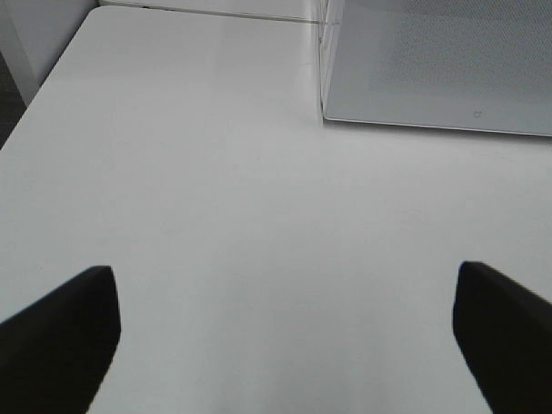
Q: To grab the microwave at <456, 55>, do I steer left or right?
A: Right
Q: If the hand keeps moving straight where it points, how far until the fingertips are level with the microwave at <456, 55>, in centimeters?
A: 36.1 cm
